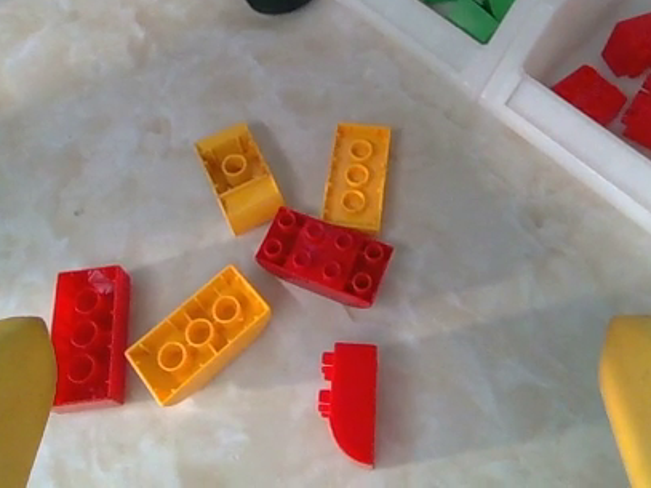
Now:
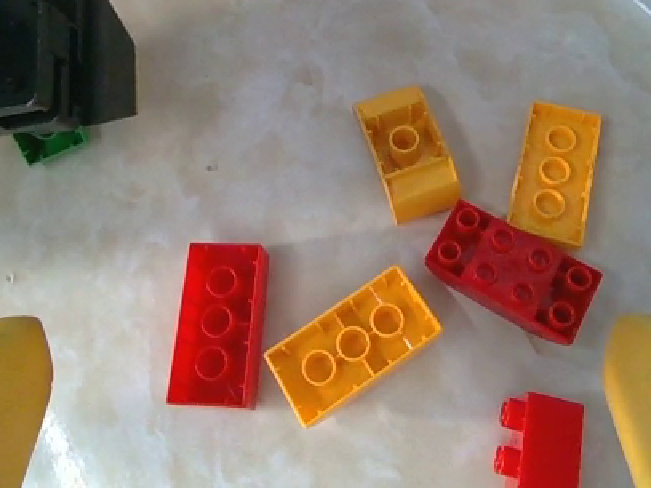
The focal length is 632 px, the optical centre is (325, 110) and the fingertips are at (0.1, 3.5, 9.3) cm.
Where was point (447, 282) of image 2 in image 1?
[275, 274]
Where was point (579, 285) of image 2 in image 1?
[373, 258]
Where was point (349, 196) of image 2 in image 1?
[196, 219]
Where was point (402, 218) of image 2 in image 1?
[238, 229]
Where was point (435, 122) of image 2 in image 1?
[258, 148]
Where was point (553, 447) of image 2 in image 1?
[354, 383]
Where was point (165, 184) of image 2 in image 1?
[37, 232]
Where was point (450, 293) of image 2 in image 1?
[280, 283]
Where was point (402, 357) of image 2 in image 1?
[238, 336]
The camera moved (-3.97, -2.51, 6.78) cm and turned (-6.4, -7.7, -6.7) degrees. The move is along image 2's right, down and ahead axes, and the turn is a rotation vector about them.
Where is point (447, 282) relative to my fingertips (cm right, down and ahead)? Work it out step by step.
Same point in image 1: (275, 274)
Lens distortion: small
Corrected for the turn = (275, 274) rotated by (6.4, 7.7, 6.7) degrees = (346, 198)
Disparity in x = 346 - 447 = -101 px
Pixels from centre = 346 - 325 = 21 px
Depth = (focal length * move right - pixels from centre * move ahead) / disparity = (632 * (-3.97) - 21 * 6.78) / (-101) = (-2509.04 - 142.38) / (-101) = -2651.42 / (-101) = 26.3 cm
Right of the camera = (x - centre x) * depth / focal length = (447 - 325) * 26.3 / 632 = 5.1 cm
Down from the camera = (y - centre y) * depth / focal length = (282 - 110) * 26.3 / 632 = 7.2 cm
From the fingertips = (right, down, depth) - fingertips = (5.1, 7.2, 26.3) - (0.1, 3.5, 9.3) = (5.0, 3.7, 17.0) cm
Would closing now pinch that exact spot? no
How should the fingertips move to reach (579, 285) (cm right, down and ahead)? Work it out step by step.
Same point in image 1: (373, 258)
Lens distortion: small
Corrected for the turn = (373, 258) rotated by (6.4, 7.7, 6.7) degrees = (444, 197)
Disparity in x = 444 - 579 = -135 px
Pixels from centre = 444 - 325 = 119 px
Depth = (focal length * move right - pixels from centre * move ahead) / disparity = (632 * (-3.97) - 119 * 6.78) / (-135) = (-2509.04 - 806.82) / (-135) = -3315.86 / (-135) = 24.6 cm
Right of the camera = (x - centre x) * depth / focal length = (579 - 325) * 24.6 / 632 = 9.9 cm
Down from the camera = (y - centre y) * depth / focal length = (285 - 110) * 24.6 / 632 = 6.8 cm
From the fingertips = (right, down, depth) - fingertips = (9.9, 6.8, 24.6) - (0.1, 3.5, 9.3) = (9.8, 3.3, 15.3) cm
Would closing now pinch that exact spot? no
